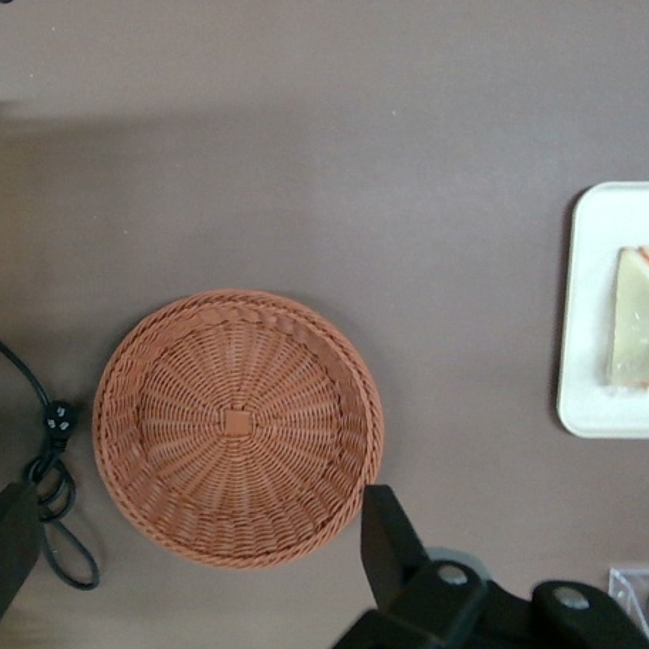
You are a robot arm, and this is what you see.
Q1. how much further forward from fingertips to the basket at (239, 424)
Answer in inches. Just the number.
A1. 16.2

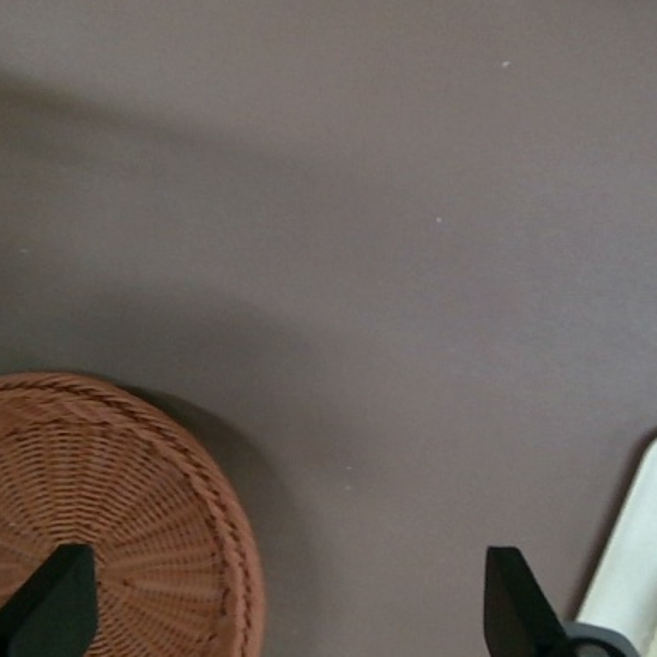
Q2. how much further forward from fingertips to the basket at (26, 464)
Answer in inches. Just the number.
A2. 11.9

